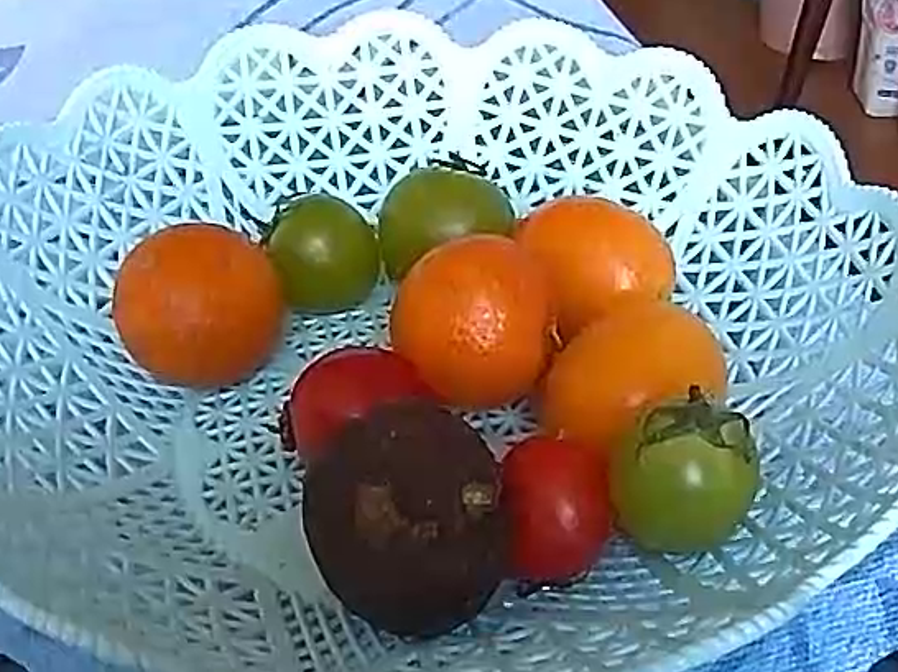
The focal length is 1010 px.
- Does the green tomato at [683, 472] fall short of being as far from the camera as the green fruit at [436, 206]? Format: JSON
- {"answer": "yes"}
- Reading across the image the way English is read, which one comes earlier, the dark round fruit at [400, 495] or the green tomato at [683, 472]? Format: JSON
- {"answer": "the dark round fruit"}
- From the camera's view, which side of the dark round fruit at [400, 495] should you push, left or right, to slide it away from the green tomato at [683, 472]? Format: JSON
- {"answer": "right"}
